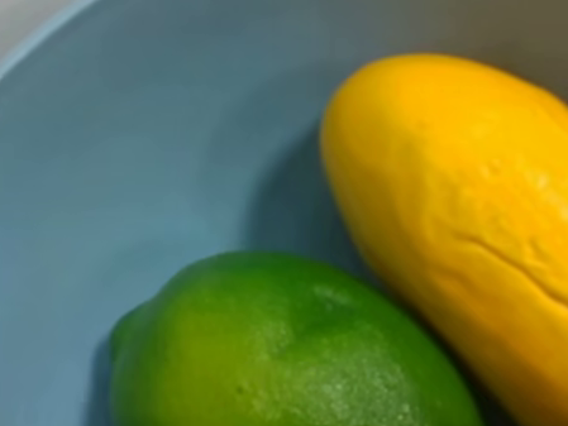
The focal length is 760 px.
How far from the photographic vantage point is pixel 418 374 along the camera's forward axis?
0.506 ft

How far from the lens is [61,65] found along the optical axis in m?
0.167

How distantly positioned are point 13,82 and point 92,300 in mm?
54

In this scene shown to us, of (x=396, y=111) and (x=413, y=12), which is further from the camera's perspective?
(x=413, y=12)

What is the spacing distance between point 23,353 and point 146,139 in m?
0.058

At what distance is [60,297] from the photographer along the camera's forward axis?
17.7 centimetres

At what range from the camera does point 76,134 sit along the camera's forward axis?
0.576 ft

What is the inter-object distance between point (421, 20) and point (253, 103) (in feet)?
0.153

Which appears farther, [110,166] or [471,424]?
[110,166]

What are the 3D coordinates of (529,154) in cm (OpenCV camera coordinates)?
(5.0, -1.2, 15.9)

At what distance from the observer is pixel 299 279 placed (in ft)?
0.531

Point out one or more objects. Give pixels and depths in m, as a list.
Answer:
- yellow-orange mango (485, 233): 0.156 m
- green lime (285, 358): 0.150 m

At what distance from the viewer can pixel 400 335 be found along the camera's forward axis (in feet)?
0.521

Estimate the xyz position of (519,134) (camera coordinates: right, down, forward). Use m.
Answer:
(0.048, -0.016, 0.161)

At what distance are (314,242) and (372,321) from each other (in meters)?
0.052

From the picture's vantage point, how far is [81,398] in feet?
0.583

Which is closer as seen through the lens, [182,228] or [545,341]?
[545,341]

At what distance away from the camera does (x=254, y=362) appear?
0.489ft
